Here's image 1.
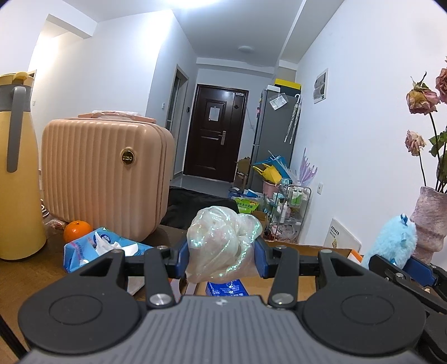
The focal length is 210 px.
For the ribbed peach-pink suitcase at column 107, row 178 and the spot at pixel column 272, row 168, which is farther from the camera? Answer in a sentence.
Of the ribbed peach-pink suitcase at column 107, row 178 and the spot at pixel column 272, row 168, the one farther from the camera is the spot at pixel column 272, row 168.
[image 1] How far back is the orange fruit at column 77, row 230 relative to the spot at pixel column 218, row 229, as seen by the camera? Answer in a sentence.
The range offset of the orange fruit at column 77, row 230 beyond the spot at pixel column 218, row 229 is 16.7 centimeters.
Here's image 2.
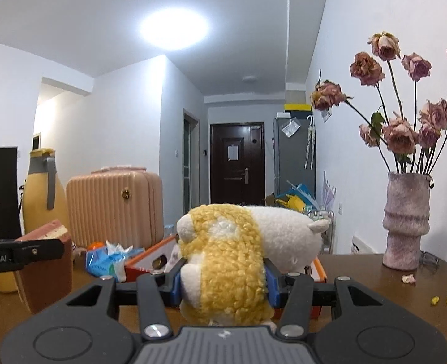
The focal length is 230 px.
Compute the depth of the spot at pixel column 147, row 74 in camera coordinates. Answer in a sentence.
The camera is separated from the spot at pixel column 147, row 74 by 289.3 centimeters.
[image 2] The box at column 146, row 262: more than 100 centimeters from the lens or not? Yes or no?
no
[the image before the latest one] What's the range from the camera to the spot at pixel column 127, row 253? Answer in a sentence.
The distance from the camera to the spot at pixel column 127, row 253 is 26.4 centimeters.
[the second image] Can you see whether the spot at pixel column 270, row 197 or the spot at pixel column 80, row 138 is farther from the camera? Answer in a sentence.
In terms of distance to the camera, between the spot at pixel column 270, row 197 and the spot at pixel column 80, row 138 the larger belongs to the spot at pixel column 270, row 197.
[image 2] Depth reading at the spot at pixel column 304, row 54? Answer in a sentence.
From the look of it, the spot at pixel column 304, row 54 is 252.4 centimeters from the camera.
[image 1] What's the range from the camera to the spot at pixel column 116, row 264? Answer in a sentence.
Looking through the camera, the spot at pixel column 116, row 264 is about 8.0 centimeters away.
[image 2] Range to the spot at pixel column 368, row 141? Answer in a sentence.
The spot at pixel column 368, row 141 sits 52.9 centimeters from the camera.
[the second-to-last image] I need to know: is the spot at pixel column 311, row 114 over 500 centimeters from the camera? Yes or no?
no
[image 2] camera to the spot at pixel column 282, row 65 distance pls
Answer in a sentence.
The spot at pixel column 282, row 65 is at a depth of 319.6 centimeters.
